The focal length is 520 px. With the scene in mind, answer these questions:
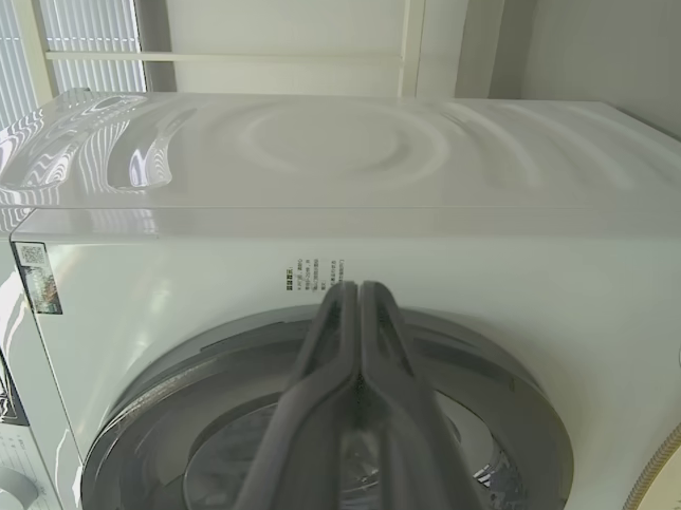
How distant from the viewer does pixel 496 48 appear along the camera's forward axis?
1111 mm

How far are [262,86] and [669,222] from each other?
1.048m

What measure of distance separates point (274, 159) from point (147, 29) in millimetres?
893

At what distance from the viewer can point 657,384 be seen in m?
0.493

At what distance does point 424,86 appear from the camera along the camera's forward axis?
1323 mm

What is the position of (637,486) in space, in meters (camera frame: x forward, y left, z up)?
(0.535, -0.313, -0.245)

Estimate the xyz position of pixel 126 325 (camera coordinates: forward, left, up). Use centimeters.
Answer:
(42.7, 17.6, -5.9)

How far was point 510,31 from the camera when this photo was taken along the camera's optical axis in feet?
3.584

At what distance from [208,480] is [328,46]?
1.046 meters

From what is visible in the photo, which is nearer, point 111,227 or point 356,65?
point 111,227

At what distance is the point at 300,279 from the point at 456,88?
107.0 centimetres

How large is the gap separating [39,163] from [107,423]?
26.9 centimetres

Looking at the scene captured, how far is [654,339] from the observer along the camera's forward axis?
1.532 ft

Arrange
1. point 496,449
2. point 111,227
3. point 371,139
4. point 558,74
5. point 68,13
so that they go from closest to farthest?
1. point 111,227
2. point 496,449
3. point 371,139
4. point 558,74
5. point 68,13

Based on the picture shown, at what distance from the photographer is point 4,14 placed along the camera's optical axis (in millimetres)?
1237

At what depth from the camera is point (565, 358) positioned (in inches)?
18.52

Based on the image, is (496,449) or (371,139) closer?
(496,449)

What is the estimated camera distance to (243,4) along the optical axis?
1.203m

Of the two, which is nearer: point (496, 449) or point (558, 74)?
point (496, 449)

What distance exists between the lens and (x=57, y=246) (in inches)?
15.58

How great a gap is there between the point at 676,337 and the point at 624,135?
0.311 metres

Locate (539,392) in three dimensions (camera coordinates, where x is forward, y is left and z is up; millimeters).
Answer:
(455, -177, -122)

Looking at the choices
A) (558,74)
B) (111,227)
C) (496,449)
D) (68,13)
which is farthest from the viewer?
(68,13)
